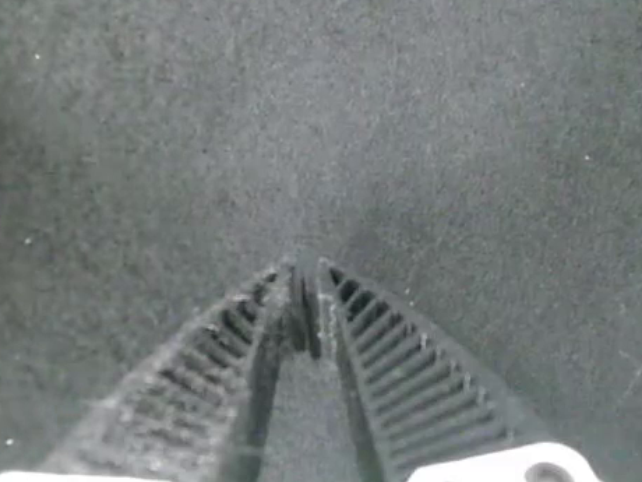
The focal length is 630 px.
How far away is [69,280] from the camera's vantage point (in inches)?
6.92

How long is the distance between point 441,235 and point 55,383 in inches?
4.39

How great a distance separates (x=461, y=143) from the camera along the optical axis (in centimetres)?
17.6

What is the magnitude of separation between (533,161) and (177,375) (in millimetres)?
119

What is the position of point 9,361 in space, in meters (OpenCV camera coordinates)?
(-0.083, 0.032, 0.176)

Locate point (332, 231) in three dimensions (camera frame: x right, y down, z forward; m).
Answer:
(0.003, -0.003, 0.175)

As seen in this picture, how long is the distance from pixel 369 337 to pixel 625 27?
0.419 ft

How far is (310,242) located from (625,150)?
0.094 m

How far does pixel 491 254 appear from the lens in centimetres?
17.7

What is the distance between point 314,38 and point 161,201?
62 millimetres

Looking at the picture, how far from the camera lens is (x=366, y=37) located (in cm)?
17.5

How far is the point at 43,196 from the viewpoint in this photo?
0.574 feet

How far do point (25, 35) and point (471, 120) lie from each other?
0.125 m

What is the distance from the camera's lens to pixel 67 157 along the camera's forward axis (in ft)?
0.574

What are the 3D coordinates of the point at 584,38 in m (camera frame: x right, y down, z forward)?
(0.075, -0.058, 0.175)

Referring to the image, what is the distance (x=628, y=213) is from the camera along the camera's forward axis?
17.7 cm

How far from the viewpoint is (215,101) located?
0.574 feet

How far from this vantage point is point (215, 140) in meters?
0.175
